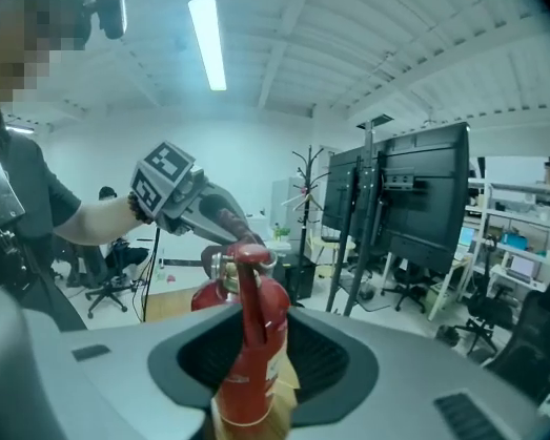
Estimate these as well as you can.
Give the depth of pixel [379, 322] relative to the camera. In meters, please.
1.39
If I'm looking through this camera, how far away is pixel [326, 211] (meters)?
1.52
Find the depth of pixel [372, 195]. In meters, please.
0.83
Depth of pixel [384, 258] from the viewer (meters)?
2.89
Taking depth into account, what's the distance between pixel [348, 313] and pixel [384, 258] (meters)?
2.63
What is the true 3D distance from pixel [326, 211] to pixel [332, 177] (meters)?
0.33
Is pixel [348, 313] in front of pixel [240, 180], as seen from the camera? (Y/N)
Y
